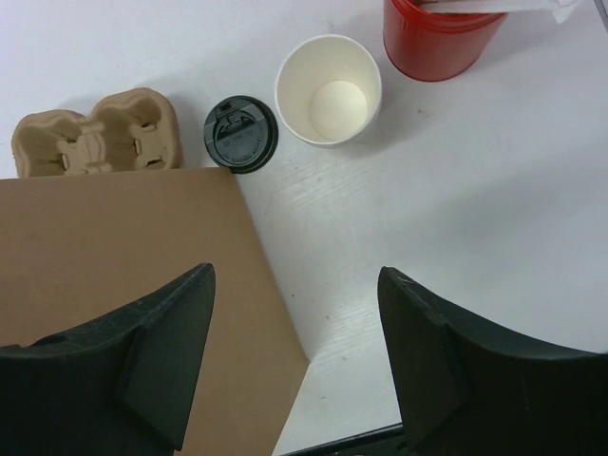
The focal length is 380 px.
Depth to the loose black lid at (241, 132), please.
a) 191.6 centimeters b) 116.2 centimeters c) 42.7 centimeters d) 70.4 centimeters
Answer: c
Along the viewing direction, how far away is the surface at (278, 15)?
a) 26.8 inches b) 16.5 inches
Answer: b
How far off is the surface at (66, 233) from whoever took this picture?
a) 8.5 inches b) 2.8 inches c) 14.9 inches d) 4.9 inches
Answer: a
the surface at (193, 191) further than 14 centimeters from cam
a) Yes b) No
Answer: a
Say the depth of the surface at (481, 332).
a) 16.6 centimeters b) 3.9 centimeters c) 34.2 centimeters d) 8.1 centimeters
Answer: d
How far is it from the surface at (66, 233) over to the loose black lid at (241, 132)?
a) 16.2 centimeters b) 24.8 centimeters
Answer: b
